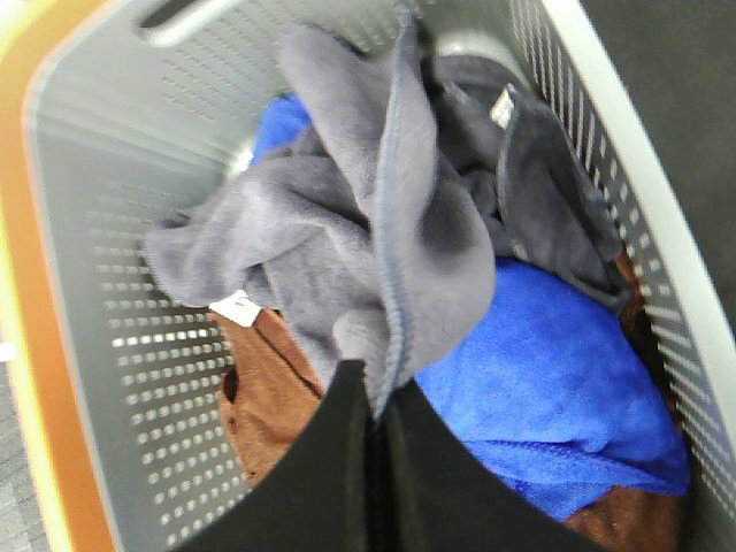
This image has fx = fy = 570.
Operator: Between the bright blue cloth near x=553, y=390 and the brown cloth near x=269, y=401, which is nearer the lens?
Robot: the bright blue cloth
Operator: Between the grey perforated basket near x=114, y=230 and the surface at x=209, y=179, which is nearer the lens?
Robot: the grey perforated basket near x=114, y=230
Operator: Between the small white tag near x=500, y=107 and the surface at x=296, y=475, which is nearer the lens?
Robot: the surface at x=296, y=475
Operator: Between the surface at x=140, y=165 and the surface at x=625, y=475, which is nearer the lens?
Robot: the surface at x=625, y=475
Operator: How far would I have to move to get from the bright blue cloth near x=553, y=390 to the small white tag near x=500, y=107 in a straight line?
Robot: 152 mm
